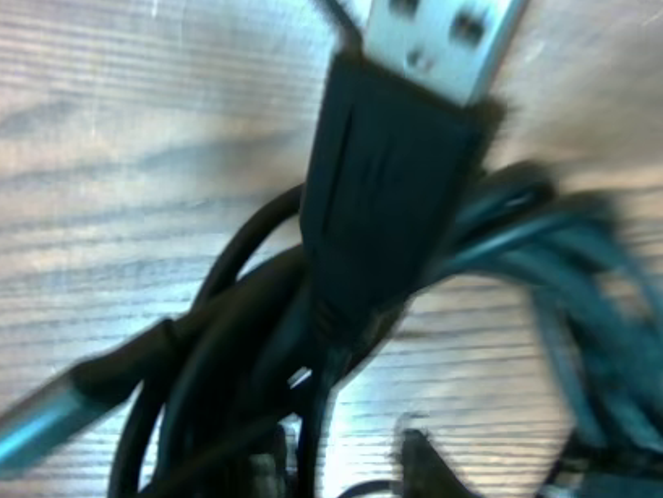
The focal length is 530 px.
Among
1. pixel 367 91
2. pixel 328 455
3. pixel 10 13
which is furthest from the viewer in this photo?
pixel 328 455

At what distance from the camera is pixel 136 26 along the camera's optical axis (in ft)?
0.529

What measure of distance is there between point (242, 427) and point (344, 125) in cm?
5.3

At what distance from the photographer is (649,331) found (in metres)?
0.087

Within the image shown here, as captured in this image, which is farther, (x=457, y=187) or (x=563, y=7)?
(x=563, y=7)

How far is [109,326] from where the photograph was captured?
187mm

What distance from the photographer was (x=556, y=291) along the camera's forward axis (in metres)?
0.089

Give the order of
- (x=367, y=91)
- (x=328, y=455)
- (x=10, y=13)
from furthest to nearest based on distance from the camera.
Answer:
(x=328, y=455)
(x=10, y=13)
(x=367, y=91)

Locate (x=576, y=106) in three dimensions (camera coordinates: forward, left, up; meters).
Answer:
(0.181, -0.085, 0.050)

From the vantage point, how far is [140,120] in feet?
0.553

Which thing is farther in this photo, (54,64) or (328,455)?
(328,455)

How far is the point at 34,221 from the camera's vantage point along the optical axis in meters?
0.174

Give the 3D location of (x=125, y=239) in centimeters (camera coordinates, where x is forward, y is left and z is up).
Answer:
(17.9, 6.9, 0.3)

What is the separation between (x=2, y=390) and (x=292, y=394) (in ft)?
0.496

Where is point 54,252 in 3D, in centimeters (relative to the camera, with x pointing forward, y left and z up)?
(17.8, 9.2, -0.1)

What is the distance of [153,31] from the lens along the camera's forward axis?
0.531 ft

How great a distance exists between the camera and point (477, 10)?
0.170 ft

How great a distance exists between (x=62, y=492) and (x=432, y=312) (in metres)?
0.159

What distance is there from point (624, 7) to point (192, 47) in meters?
0.142

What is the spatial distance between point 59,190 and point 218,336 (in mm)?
115

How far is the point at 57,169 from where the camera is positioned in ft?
0.559

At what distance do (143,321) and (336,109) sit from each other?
0.148m

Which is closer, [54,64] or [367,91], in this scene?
[367,91]
